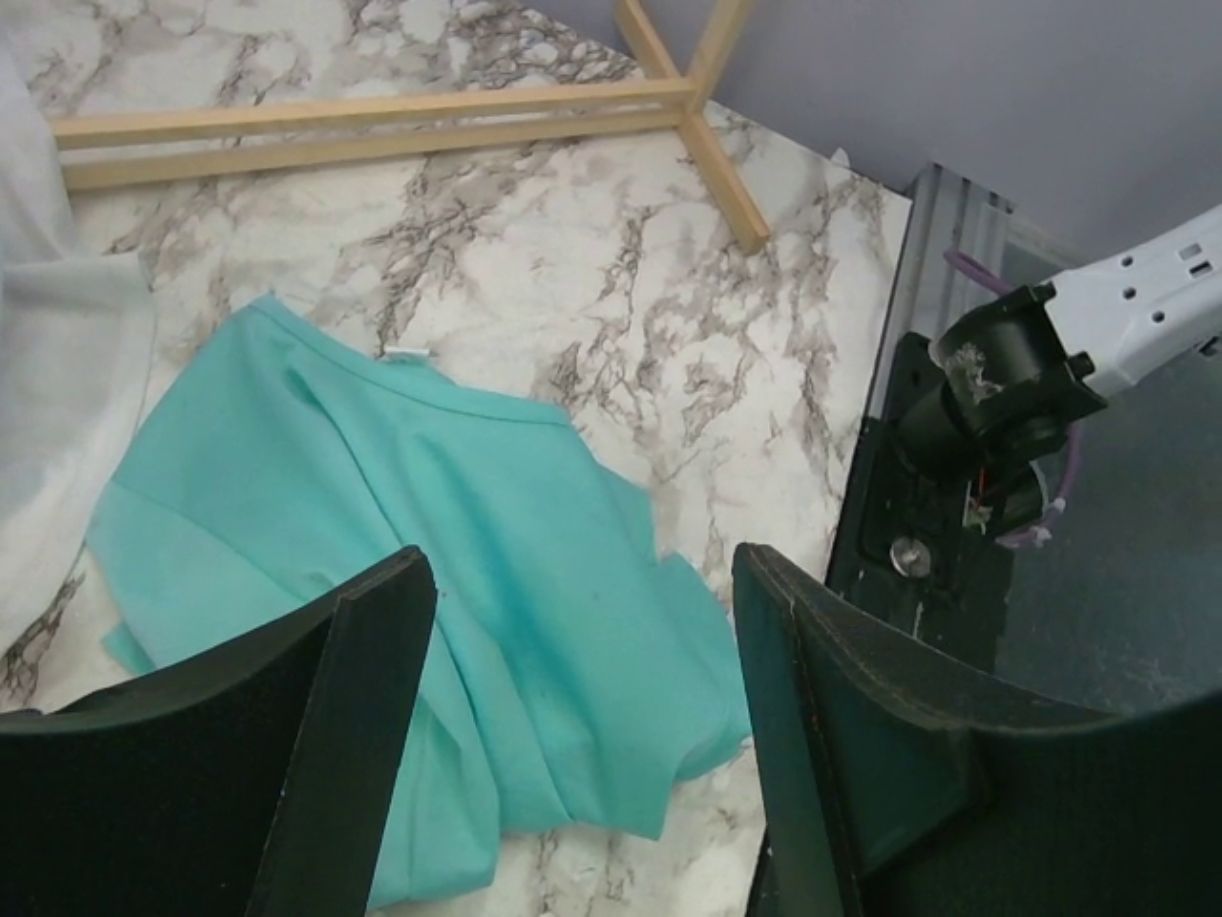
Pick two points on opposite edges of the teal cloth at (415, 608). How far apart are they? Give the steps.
Real size ~ 34.3 cm
Opposite edges: (178, 379), (651, 837)
Apparent size = sqrt((651 - 178)**2 + (837 - 379)**2) = 658 px
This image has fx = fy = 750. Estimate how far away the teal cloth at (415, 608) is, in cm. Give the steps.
Depth = focal length * real size / apparent size = 750 * 34.3 / 658 = 39.1 cm
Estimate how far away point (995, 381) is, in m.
0.42
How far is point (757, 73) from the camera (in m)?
0.66
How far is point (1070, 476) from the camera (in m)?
0.56
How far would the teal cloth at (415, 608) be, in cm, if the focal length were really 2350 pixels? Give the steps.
Depth = focal length * real size / apparent size = 2350 * 34.3 / 658 = 122.5 cm
